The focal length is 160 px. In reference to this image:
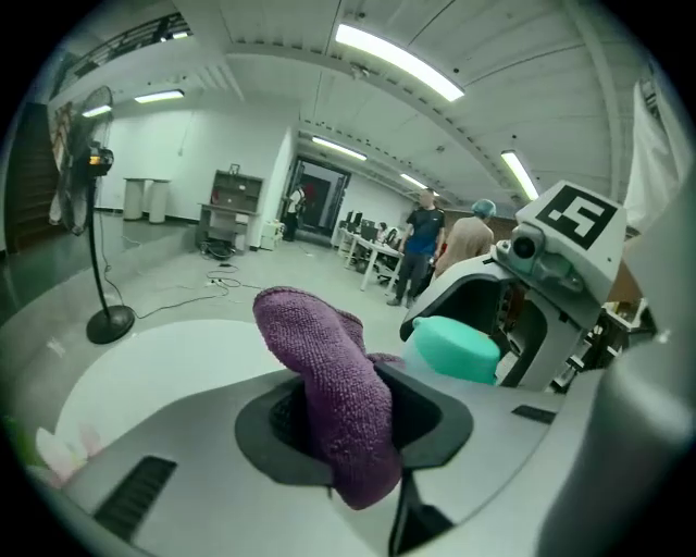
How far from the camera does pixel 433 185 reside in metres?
3.974

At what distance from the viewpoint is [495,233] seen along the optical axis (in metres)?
3.320

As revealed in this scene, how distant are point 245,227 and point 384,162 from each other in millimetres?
3457

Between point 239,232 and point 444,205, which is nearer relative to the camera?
point 239,232

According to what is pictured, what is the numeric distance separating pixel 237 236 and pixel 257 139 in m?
1.732

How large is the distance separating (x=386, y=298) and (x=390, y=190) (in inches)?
151.13

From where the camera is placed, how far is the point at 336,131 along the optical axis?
2892 mm

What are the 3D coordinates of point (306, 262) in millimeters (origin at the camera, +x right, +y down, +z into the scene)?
(-891, -357, 3155)

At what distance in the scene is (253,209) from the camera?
2.511 m

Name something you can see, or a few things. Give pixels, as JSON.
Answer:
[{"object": "purple cloth", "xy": [327, 381]}]

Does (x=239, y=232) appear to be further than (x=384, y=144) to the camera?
No

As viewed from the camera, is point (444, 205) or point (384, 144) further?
point (444, 205)

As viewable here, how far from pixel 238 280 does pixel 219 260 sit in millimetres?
674

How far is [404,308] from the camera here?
8.529 feet

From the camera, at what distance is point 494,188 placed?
2695 mm

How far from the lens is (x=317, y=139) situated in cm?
272.1

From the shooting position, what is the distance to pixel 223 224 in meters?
2.362

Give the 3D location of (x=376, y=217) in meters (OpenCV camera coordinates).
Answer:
(0.799, -2.025, 4.984)
